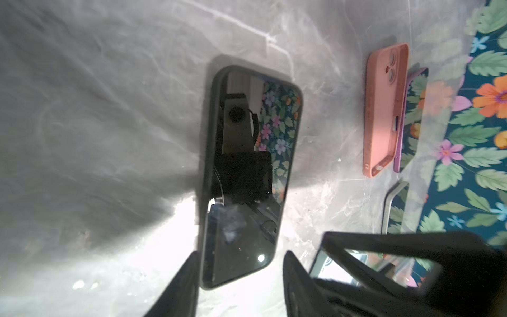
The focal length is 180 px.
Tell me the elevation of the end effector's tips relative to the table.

approximately 0.046 m

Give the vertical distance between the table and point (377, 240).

approximately 0.075 m

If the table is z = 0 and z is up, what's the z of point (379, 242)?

approximately 0.076 m

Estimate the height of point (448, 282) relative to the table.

approximately 0.105 m

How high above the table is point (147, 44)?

approximately 0.000 m

